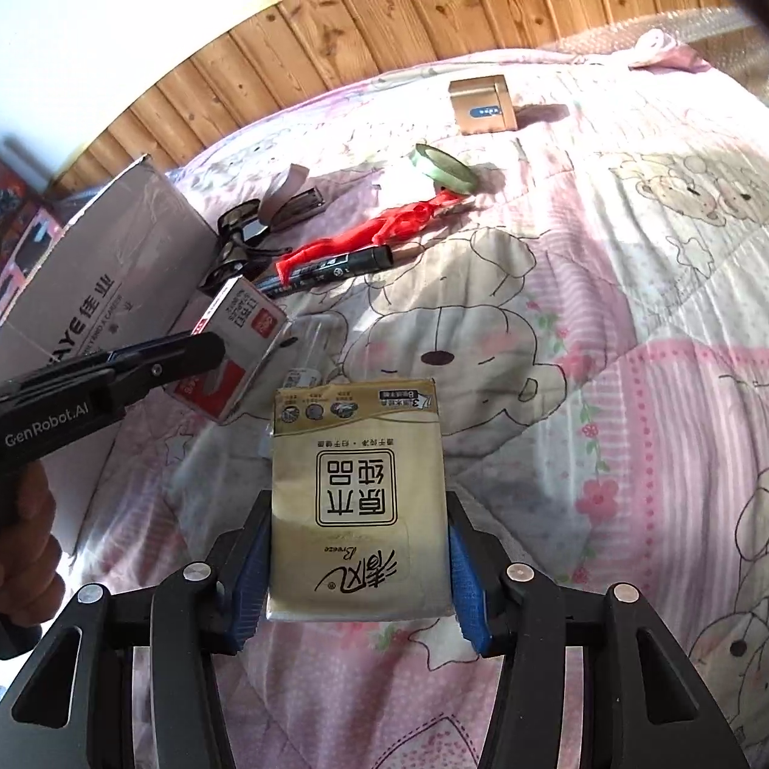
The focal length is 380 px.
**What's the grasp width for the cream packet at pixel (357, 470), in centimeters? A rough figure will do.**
5 centimeters

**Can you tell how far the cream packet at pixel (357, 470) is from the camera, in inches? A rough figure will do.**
4 inches

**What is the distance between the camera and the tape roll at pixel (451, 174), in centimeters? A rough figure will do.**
20 centimeters

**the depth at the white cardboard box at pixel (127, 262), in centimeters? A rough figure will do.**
23 centimeters

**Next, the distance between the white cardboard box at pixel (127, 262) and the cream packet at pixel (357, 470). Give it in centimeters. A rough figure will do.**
25 centimeters

